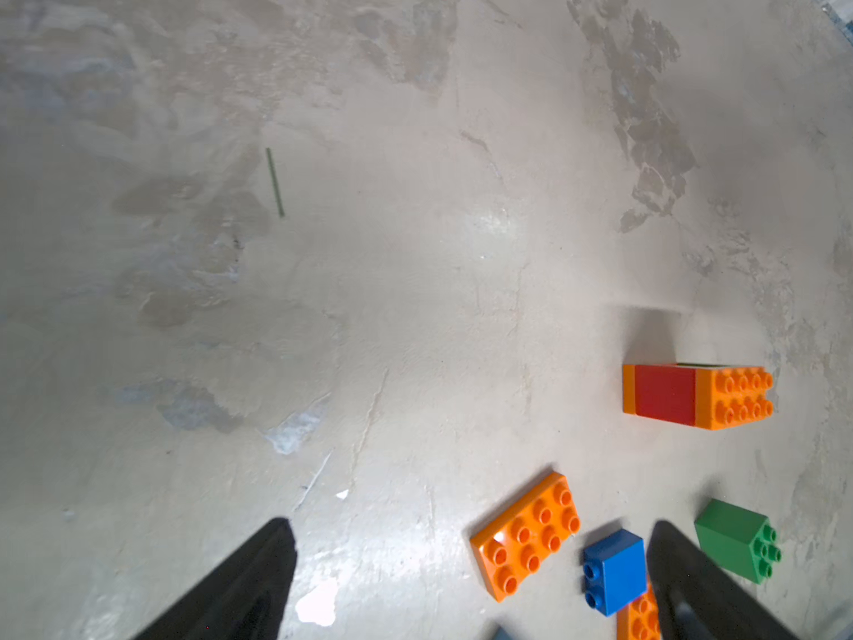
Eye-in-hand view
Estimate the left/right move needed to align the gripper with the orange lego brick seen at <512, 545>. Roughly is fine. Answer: right by 2 cm
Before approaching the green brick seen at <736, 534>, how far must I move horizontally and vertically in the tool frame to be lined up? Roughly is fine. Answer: right by 19 cm and down by 16 cm
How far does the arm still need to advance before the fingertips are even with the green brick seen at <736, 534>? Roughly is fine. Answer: 11 cm
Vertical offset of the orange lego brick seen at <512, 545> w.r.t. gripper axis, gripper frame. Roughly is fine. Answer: down by 9 cm
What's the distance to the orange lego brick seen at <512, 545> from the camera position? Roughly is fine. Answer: 19 cm
